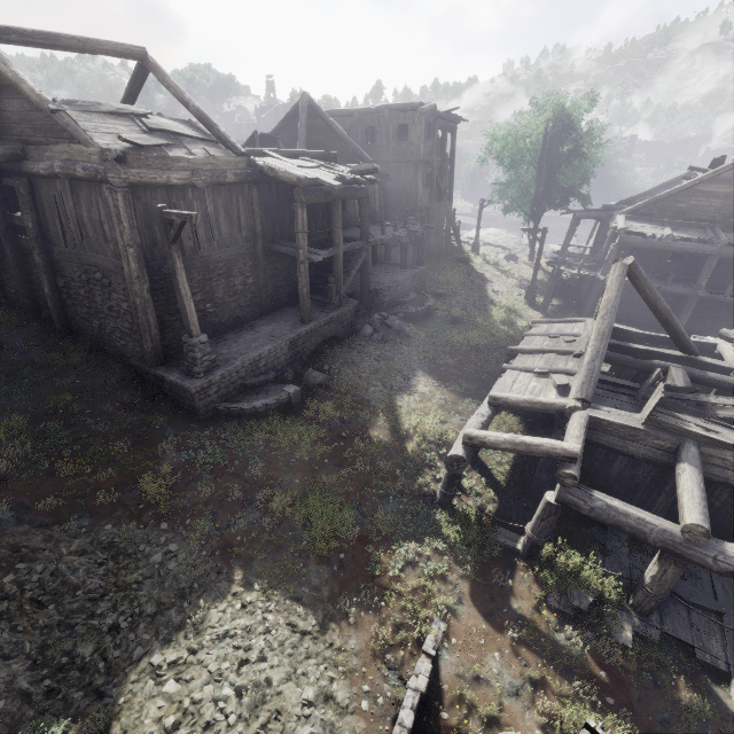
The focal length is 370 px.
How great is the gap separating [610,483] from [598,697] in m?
4.64

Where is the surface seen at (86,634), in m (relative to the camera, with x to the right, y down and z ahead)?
(-4.95, 4.73, 6.48)

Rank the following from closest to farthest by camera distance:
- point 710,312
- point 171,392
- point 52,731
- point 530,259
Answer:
point 52,731 < point 171,392 < point 710,312 < point 530,259

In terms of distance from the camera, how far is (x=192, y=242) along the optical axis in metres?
12.0

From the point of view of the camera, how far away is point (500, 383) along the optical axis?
1164cm

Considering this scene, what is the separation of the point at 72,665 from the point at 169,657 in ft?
4.83

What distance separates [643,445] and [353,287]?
1407 cm

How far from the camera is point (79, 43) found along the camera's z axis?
38.1ft

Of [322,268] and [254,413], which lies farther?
[322,268]

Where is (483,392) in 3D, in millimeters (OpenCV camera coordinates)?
(4852, 1076, 15297)

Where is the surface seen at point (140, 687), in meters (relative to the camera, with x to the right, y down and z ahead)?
(-3.72, 5.26, 6.03)

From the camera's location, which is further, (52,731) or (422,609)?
(422,609)

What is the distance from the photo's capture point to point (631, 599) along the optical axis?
790 cm

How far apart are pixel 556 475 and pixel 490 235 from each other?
4291 centimetres

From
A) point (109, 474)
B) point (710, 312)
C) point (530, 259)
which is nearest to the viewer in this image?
point (109, 474)

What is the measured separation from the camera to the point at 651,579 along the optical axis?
24.5ft

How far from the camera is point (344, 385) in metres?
13.8

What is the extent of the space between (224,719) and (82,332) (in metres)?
13.0

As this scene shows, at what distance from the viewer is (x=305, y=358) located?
14.6 meters

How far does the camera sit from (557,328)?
16.2 meters

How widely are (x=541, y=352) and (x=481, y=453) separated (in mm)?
4633

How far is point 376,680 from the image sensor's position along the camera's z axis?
653 centimetres
